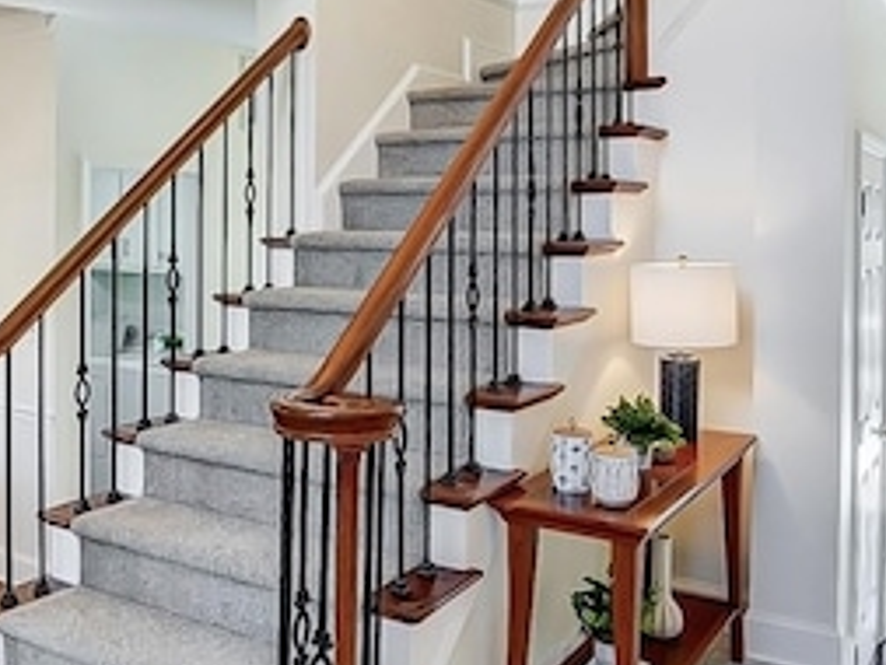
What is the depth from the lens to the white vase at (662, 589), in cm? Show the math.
Edge pixels: (663, 535), (663, 640)
Physical size across the view ≈ 33.2 cm
Size in the image = 640 - 535 = 105 px
Focal length ≈ 1010 px
Distance = focal length · physical size / size in the image = 1010 · 33.2 / 105 = 319.4 cm
